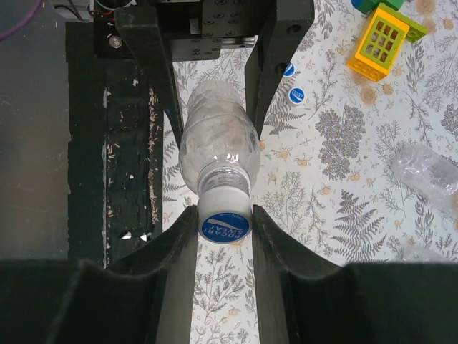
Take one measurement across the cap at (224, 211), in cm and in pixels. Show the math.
Actual size: about 2.9 cm
Endpoints: (224, 186), (224, 242)
Size in the image = 242 - 186 = 56 px
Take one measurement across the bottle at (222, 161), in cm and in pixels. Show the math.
Actual size: about 5.4 cm
Endpoints: (179, 156), (259, 167)
Size in the image = sqrt((259 - 179)^2 + (167 - 156)^2) = 81 px
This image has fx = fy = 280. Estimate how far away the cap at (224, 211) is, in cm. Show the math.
Distance from the camera = focal length * actual size / size in the image = 280 * 2.9 / 56 = 14.5 cm
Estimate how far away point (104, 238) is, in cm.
43.1
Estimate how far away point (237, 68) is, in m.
0.461
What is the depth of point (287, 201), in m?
0.463
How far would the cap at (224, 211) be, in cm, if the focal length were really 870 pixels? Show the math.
Distance from the camera = focal length * actual size / size in the image = 870 * 2.9 / 56 = 45.1 cm
